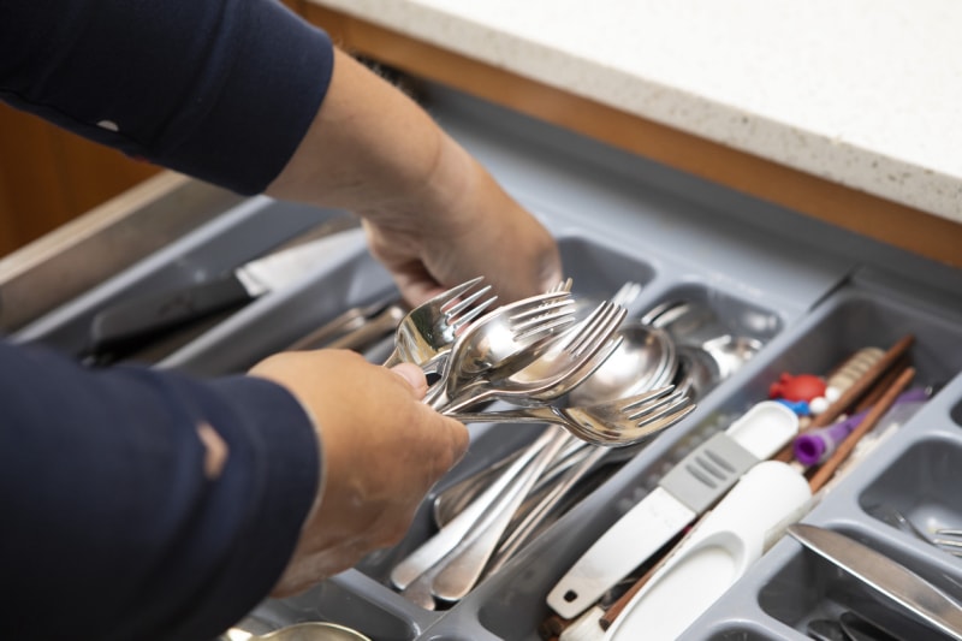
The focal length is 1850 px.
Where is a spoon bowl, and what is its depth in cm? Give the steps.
Location: (630, 366)
Edge pixels: (572, 403), (671, 339)
Size in pixels = sqrt((671 - 572)**2 + (403 - 339)**2) = 118 px
Actual size ~ 6.2 cm
Depth = focal length * actual size / size in pixels = 1850 * 6.2 / 118 = 97.2 cm
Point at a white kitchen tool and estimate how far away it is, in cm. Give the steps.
Location: (675, 504)
Edge pixels: (552, 607), (785, 408)
Size in pixels = sqrt((785 - 552)**2 + (607 - 408)**2) = 306 px
Actual size ~ 14.9 cm
Depth = focal length * actual size / size in pixels = 1850 * 14.9 / 306 = 90.1 cm
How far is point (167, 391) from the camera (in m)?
0.66
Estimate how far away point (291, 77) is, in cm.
89.2
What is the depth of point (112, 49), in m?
0.86
